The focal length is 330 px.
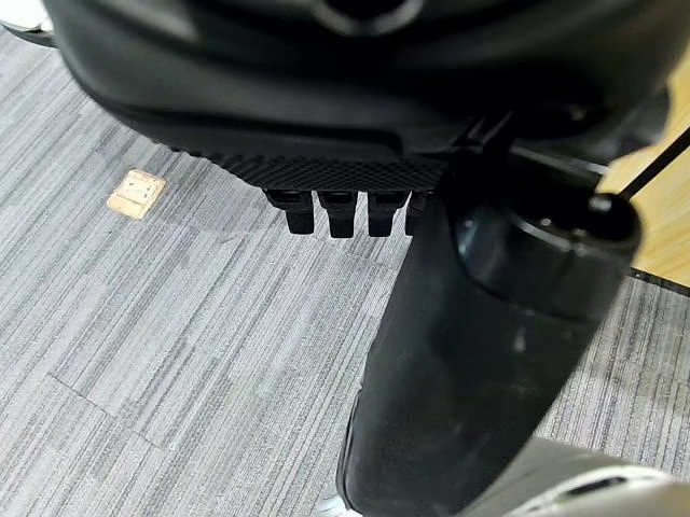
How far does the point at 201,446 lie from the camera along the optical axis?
591 millimetres

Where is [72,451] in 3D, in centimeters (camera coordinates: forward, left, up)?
(60.5, 55.5, -34.1)

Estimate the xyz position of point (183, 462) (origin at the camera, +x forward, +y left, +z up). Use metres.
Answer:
(0.583, 0.326, -0.343)

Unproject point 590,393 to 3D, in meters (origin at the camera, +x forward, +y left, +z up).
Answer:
(0.581, -0.399, -0.217)

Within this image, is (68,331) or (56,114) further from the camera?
(56,114)

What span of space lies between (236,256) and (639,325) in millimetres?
822

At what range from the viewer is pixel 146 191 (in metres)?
0.821

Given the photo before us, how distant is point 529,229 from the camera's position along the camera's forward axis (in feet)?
0.140

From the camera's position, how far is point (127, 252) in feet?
2.471

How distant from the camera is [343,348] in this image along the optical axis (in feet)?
2.077

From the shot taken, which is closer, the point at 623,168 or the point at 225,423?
the point at 623,168

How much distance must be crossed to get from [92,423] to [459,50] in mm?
854

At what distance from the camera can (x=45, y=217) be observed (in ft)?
2.693

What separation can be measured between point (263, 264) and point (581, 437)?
679 millimetres

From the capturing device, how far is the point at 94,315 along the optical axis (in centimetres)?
70.2

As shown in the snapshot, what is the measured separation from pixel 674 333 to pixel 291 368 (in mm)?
720

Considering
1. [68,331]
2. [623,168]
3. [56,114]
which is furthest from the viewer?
[56,114]

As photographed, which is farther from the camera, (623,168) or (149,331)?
(149,331)

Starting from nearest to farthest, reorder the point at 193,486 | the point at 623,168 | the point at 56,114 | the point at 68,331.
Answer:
the point at 623,168
the point at 193,486
the point at 68,331
the point at 56,114

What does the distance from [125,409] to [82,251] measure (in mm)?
404

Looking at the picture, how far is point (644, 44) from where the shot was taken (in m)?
0.041

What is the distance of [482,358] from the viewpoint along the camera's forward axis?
0.051 metres

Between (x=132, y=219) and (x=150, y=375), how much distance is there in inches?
15.41
